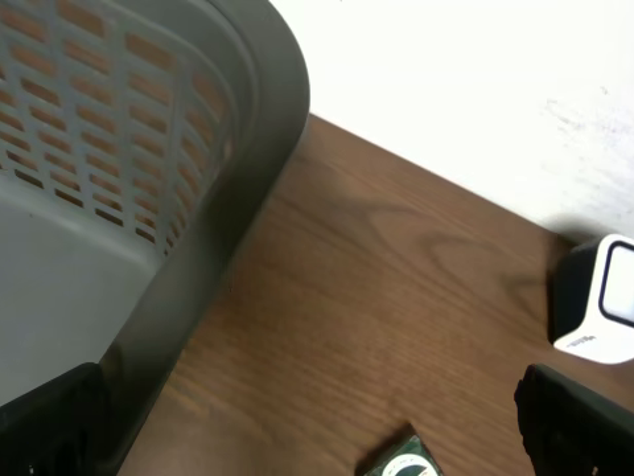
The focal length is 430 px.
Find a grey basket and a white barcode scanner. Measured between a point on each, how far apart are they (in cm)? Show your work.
Grey basket: pixel (94, 119), depth: about 24.7 cm
White barcode scanner: pixel (610, 277), depth: about 44.1 cm
Gap across the image: about 45.2 cm
Depth gap = 44.1 - 24.7 = 19.4 cm
Total distance = sqrt(gap across the image^2 + depth gap^2) = sqrt(45.2^2 + 19.4^2) = 49.2 cm
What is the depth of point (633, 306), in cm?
44.1
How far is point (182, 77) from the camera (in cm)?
19.3
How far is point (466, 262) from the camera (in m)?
0.495
